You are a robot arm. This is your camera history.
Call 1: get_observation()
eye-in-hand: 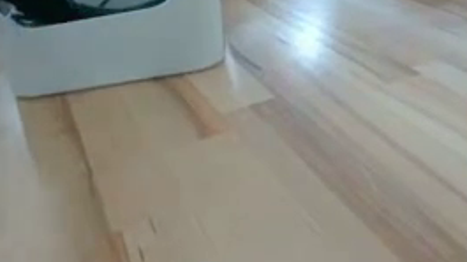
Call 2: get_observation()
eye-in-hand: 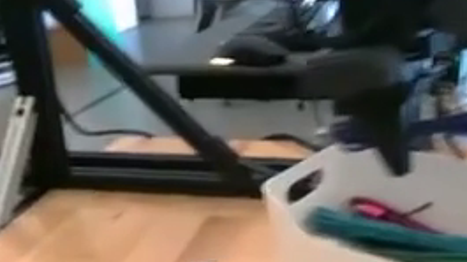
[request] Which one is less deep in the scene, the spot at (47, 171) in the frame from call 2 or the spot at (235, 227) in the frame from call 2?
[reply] The spot at (235, 227) in the frame from call 2
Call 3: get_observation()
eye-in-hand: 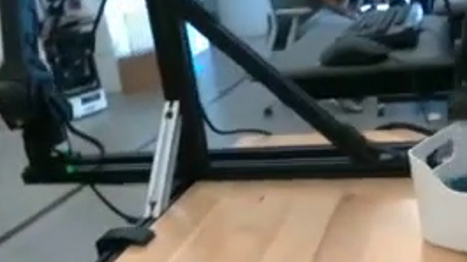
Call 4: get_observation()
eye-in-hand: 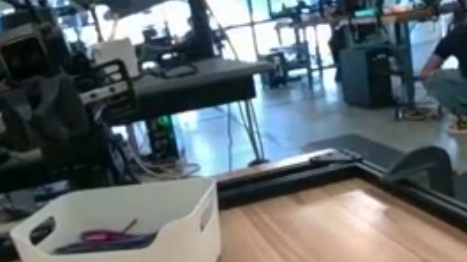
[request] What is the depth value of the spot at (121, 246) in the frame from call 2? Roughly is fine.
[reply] 50 centimeters
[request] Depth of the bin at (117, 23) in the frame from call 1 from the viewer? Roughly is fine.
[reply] 44 centimeters
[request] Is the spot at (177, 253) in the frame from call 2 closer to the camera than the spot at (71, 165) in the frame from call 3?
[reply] Yes
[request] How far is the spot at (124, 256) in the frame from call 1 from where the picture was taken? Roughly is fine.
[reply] 27 centimeters
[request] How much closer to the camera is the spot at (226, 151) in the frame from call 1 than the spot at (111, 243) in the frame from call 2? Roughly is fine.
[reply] 17 centimeters
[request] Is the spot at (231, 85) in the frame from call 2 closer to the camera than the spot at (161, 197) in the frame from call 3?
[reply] No
